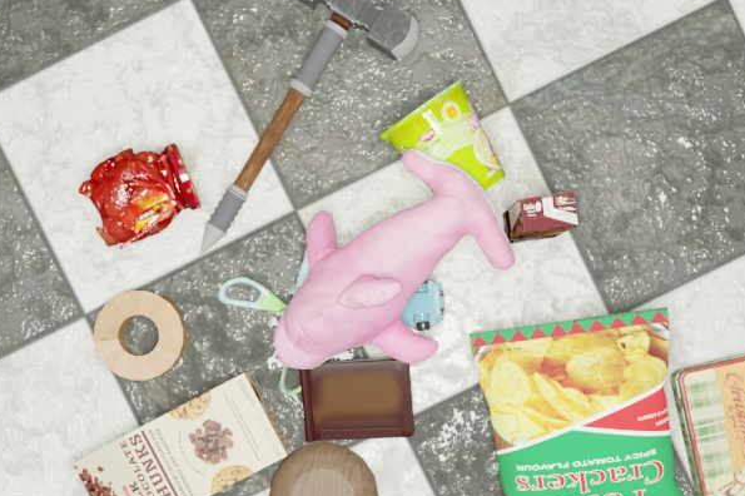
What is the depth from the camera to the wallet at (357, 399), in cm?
120.3
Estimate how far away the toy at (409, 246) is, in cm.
111.5
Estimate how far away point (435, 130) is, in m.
1.11
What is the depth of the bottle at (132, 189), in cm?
116.3
